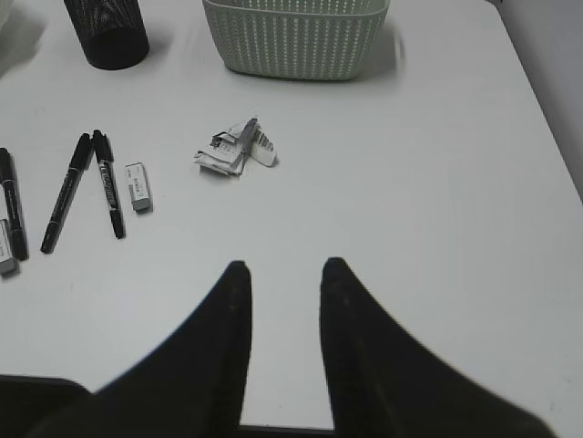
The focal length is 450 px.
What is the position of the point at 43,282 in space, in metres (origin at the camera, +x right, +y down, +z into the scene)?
(-0.198, 0.063, 0.358)

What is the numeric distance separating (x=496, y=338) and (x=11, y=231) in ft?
1.310

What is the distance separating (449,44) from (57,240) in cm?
48.6

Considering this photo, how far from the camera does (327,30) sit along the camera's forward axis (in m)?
0.451

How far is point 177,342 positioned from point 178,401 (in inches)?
0.73

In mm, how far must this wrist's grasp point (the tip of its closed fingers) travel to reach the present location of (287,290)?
237

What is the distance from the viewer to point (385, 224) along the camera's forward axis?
0.392m

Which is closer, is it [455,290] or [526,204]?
[455,290]

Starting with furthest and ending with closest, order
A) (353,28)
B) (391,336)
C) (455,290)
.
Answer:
(353,28) > (455,290) > (391,336)

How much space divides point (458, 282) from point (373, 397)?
321 mm

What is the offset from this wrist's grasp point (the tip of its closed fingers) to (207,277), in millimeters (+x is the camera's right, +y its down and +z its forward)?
(-68, 35, 239)

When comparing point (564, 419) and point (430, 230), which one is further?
point (430, 230)

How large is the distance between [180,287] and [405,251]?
18.7 cm

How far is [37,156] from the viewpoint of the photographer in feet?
1.443

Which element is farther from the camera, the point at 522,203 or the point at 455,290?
the point at 522,203

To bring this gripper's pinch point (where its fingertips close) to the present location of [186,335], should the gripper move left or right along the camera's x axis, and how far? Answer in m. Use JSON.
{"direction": "left", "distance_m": 0.018}

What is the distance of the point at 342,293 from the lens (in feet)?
0.320

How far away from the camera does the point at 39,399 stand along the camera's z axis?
0.306 m

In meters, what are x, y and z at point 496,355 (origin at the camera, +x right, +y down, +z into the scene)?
(0.146, 0.110, 0.325)

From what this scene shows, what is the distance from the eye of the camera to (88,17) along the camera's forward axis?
0.491 meters

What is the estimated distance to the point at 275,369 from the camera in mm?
318

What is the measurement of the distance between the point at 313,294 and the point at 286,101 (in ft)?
0.758

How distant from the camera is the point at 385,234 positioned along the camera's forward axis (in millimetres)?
386

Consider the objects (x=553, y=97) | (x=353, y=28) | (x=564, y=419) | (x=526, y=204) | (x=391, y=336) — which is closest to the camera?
(x=391, y=336)

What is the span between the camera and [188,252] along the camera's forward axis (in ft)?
1.229

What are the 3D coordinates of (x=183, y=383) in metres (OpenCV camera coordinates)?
(-0.016, 0.027, 0.067)

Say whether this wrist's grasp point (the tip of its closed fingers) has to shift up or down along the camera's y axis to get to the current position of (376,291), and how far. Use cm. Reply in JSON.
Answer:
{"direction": "down", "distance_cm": 4.5}
